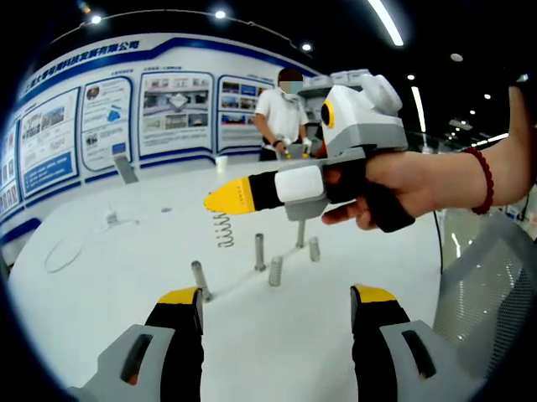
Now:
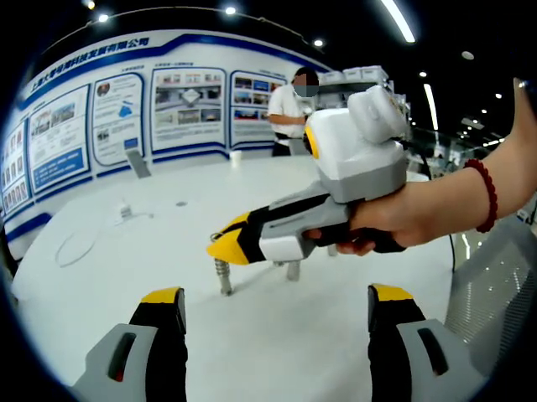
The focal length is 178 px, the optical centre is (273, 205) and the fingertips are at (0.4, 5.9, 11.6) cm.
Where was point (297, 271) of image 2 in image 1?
[278, 276]
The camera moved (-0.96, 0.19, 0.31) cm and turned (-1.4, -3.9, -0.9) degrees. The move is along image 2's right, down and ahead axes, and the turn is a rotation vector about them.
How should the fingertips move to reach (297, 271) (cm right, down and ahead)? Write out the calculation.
Match in image 1: (278, 276)
Lens distortion: small
Corrected for the turn = (278, 276) rotated by (1.4, 3.9, 0.9) degrees = (289, 271)
Disparity in x = 289 − 297 = -8 px, too small to triangulate
Estimated depth ≈ 23.1 cm
Right of the camera ≈ 3.3 cm
Down from the camera ≈ 9.0 cm
Offset = (right, down, depth) − fingertips = (3.3, 9.0, 23.1) − (0.4, 5.9, 11.6) = (2.9, 3.1, 11.5) cm
If I closed now, would that point be between the fingertips? no
